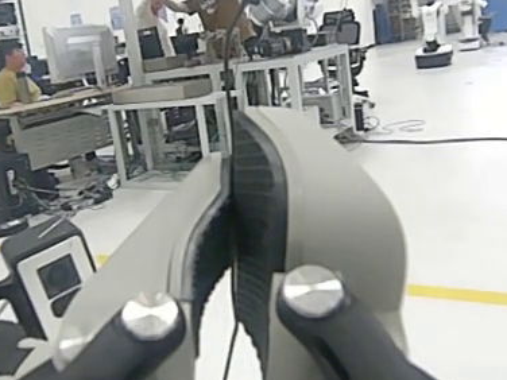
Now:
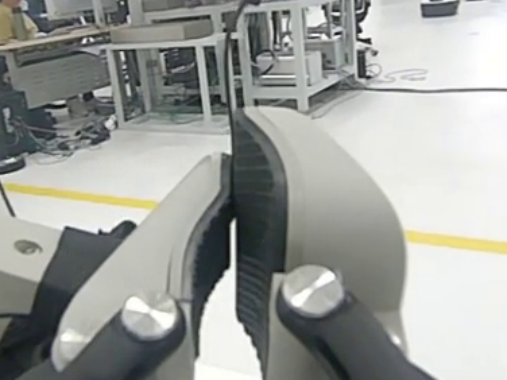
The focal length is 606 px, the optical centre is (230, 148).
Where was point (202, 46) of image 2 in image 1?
[202, 104]
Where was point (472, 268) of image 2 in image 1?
[477, 320]
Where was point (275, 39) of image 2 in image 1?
[273, 95]
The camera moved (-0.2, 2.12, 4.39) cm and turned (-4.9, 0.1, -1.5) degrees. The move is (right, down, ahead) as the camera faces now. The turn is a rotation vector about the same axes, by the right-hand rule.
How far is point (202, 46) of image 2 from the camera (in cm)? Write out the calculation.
In image 1: (202, 104)
Lens distortion: small
Without the rotation = (202, 104) rotated by (4.9, -0.1, 1.5) degrees = (203, 51)
Parallax in y = 51 - 46 = 5 px, too small to triangulate
Depth ≈ 393.7 cm
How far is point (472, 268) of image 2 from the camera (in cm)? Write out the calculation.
In image 1: (477, 320)
Lens distortion: small
Without the rotation = (477, 320) rotated by (4.9, -0.1, 1.5) degrees = (467, 271)
Parallax in x = 467 - 472 = -5 px, too small to triangulate
Depth ≈ 192.5 cm
